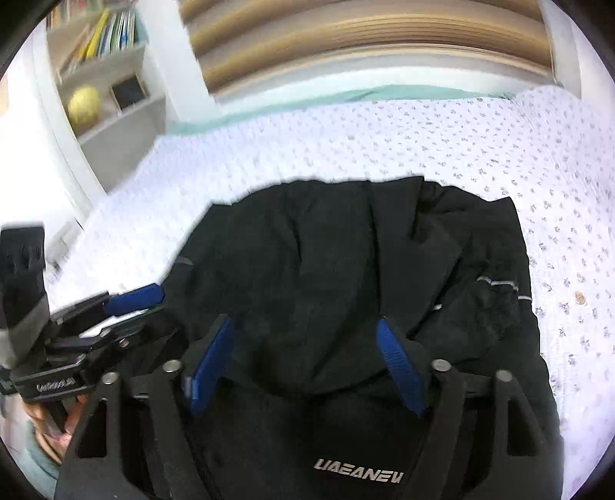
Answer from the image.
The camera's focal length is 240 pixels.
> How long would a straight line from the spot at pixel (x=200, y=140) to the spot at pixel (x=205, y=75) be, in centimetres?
33.0 cm.
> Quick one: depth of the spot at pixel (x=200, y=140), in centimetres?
82.4 cm.
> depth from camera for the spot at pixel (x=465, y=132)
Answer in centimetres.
40.1 cm.
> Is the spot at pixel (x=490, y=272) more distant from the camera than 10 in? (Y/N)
N.
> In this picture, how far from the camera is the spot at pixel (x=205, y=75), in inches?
29.4 in.
